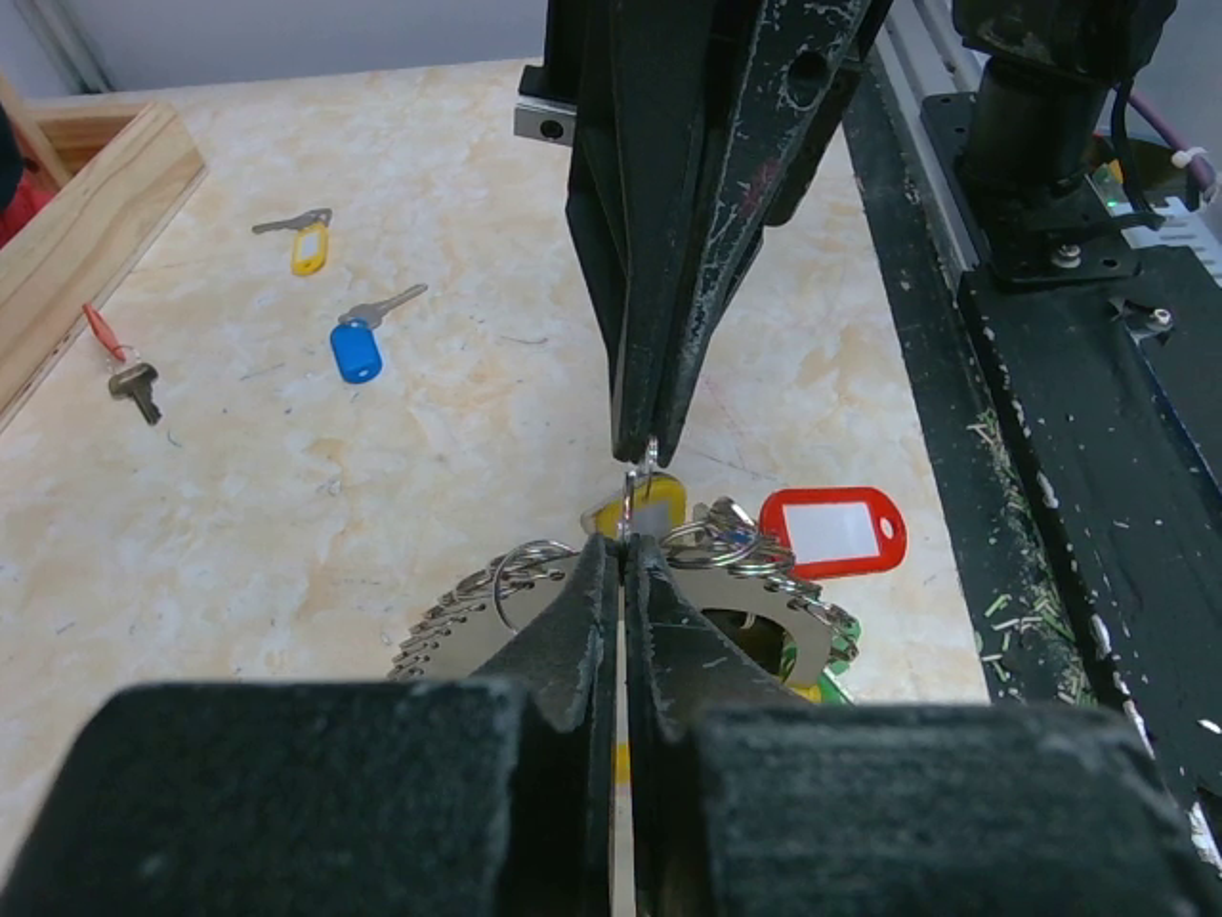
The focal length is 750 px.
**If a crop box centered on the red plastic tag at pixel x=842, y=530 were slid until it was centered on the yellow plastic tag at pixel x=312, y=239, would it slide right or left?
A. right
B. left**
B.

**To bring the blue-tagged key at pixel x=354, y=344 horizontally closer to the red plastic tag at pixel x=842, y=530, is moving it rightward in the image the wrong way?
A. no
B. yes**
A.

**If someone wrongly assumed the blue-tagged key at pixel x=354, y=344 and the red plastic tag at pixel x=842, y=530 were equally far from the camera, would they overestimate or underestimate how big the red plastic tag at pixel x=842, y=530 is compared with the blue-tagged key at pixel x=354, y=344?
A. underestimate
B. overestimate**
B.

